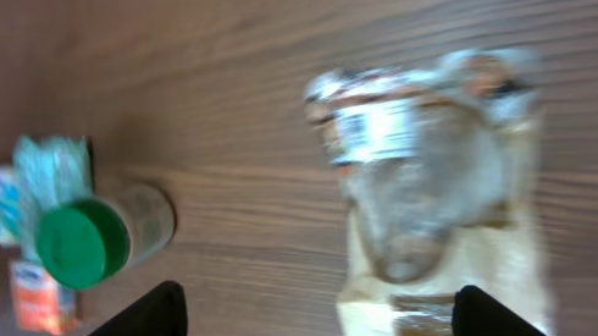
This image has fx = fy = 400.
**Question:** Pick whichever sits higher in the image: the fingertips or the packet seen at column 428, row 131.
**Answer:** The packet seen at column 428, row 131 is higher in the image.

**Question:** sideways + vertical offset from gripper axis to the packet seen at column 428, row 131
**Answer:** The gripper should go 2.6 inches to the right and 0.9 inches down.

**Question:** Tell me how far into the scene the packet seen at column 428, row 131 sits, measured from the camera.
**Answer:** It's about 10.4 inches away.

